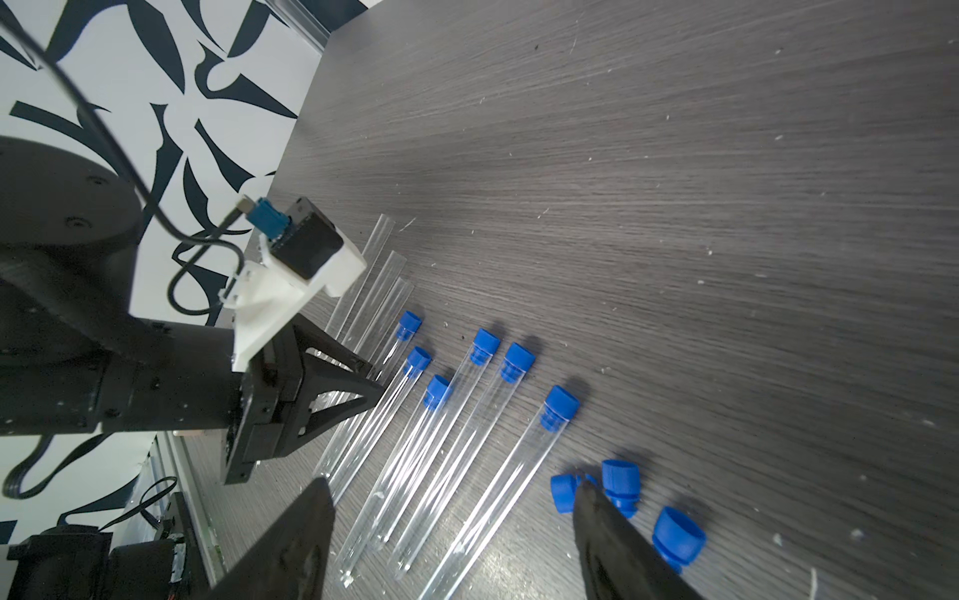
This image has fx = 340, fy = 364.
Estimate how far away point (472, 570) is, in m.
0.195
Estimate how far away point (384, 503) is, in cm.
24.9
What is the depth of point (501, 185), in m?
0.265
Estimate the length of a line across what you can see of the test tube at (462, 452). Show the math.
Physical size ≈ 16.8 cm
Opposite edges: (393, 568), (525, 348)
Size in the image = √((525 - 393)² + (568 - 348)²) = 257 px
